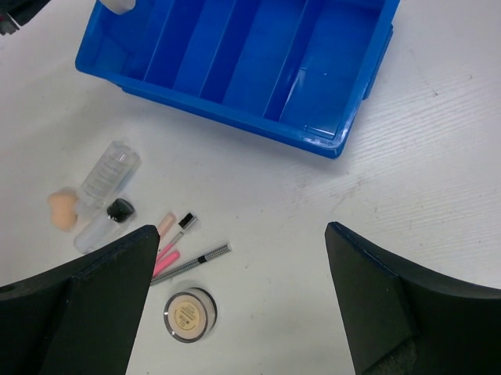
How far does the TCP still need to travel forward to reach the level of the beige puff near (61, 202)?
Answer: 19.1 centimetres
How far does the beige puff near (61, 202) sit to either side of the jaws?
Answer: left 26.9 centimetres
